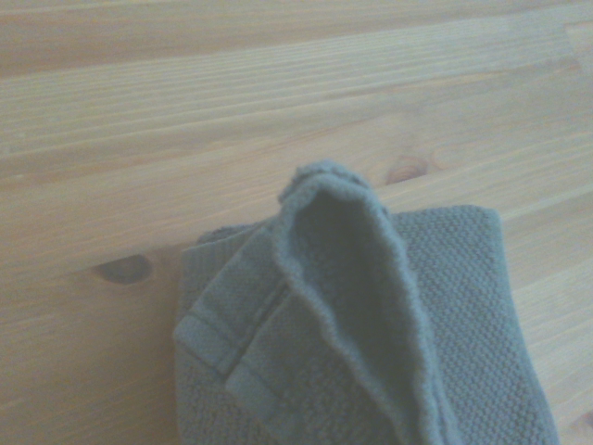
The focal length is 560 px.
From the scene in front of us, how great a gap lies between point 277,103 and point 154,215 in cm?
10.5

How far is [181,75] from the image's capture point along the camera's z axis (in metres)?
0.321

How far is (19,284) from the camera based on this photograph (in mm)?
264

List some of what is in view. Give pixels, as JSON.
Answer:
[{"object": "towel", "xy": [371, 343]}]

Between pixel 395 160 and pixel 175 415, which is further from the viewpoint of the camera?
pixel 395 160

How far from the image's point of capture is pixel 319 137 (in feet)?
1.139

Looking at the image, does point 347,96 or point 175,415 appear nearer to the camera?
point 175,415

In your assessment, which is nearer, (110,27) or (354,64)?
(110,27)

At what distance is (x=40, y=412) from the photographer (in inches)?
10.02

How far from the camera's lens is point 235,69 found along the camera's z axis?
33.6cm

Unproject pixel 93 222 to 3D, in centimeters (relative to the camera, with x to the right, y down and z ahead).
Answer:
(-10.1, -0.3, 28.3)

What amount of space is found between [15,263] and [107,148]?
0.073m

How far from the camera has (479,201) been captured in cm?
38.4

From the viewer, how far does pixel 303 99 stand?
0.349 meters

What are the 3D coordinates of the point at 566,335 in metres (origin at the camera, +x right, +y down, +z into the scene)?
(0.185, 0.072, 0.385)

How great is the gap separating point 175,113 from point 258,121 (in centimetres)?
4.9

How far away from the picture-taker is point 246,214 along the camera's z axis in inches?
12.43

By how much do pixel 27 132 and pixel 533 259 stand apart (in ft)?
1.064
